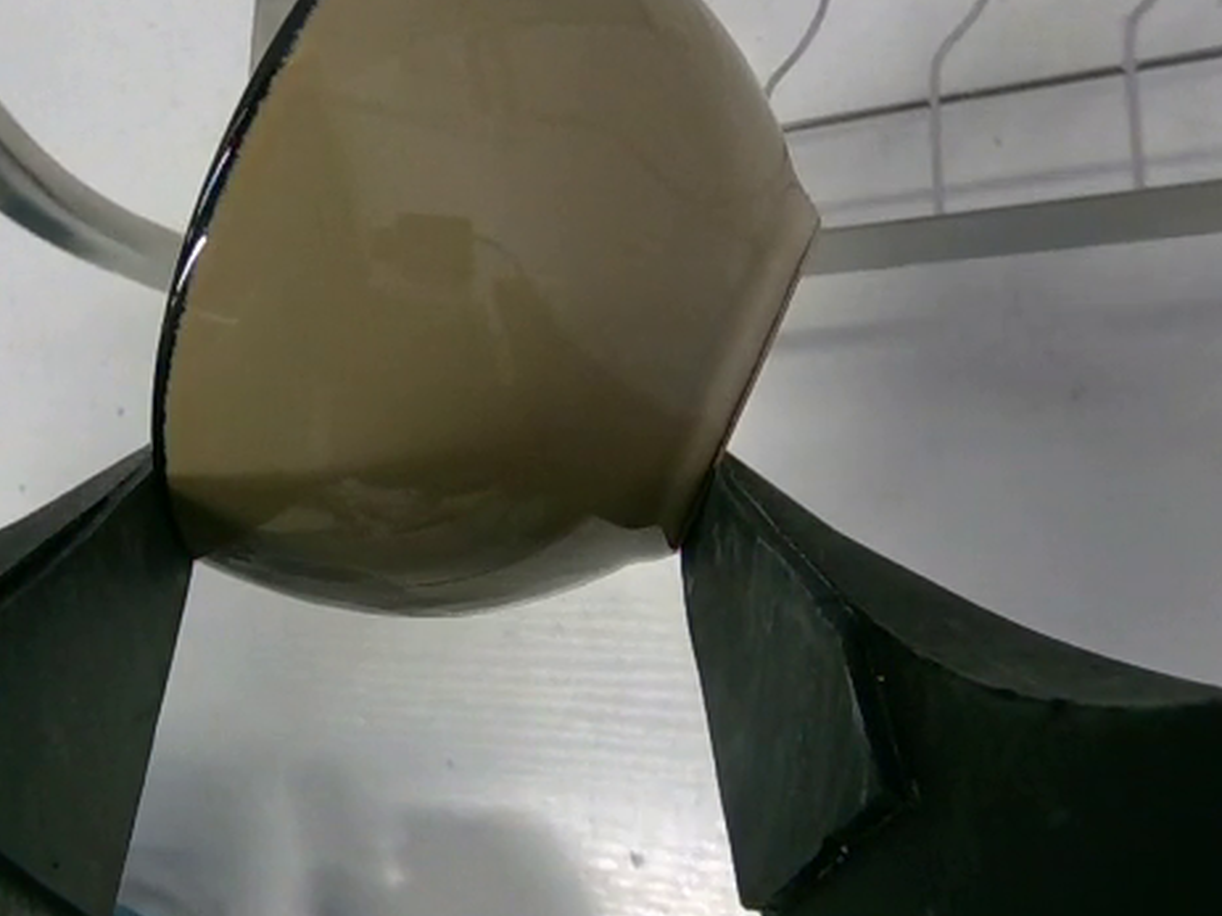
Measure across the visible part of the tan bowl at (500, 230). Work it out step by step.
Real size ≈ 6.6 cm
Edge pixels: (220, 153), (749, 388)
Size in pixels = √((749 - 220)² + (388 - 153)²) = 579 px
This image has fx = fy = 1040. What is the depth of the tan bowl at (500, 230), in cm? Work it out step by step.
Distance from the camera = focal length × real size / size in pixels = 1040 × 6.6 / 579 = 11.9 cm
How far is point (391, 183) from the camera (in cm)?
10.7
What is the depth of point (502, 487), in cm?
11.5
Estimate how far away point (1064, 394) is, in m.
0.252
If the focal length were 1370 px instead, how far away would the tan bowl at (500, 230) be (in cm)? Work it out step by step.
Distance from the camera = focal length × real size / size in pixels = 1370 × 6.6 / 579 = 15.6 cm
